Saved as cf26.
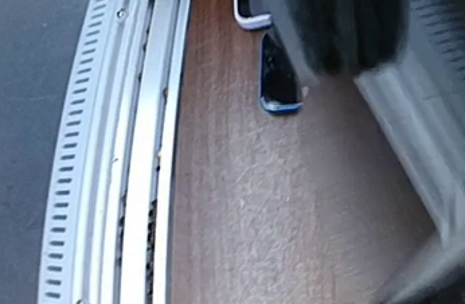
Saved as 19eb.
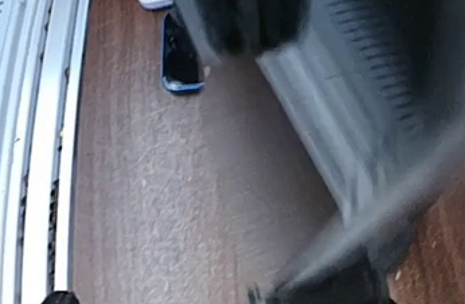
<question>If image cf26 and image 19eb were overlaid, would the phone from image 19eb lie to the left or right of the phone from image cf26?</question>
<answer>left</answer>
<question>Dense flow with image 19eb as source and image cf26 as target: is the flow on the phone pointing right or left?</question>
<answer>right</answer>
